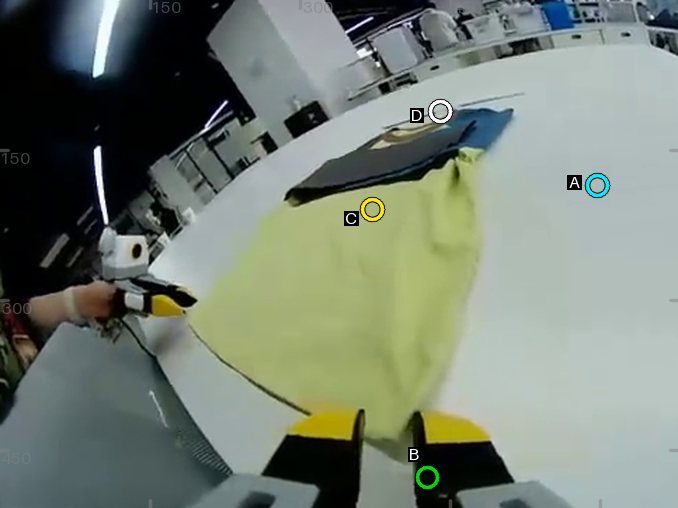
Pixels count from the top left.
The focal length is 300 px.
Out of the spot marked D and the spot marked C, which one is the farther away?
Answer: the spot marked D
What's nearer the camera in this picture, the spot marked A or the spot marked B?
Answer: the spot marked B
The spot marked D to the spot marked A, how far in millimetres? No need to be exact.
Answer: roughly 404 mm
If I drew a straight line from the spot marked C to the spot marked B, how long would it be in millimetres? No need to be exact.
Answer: roughly 258 mm
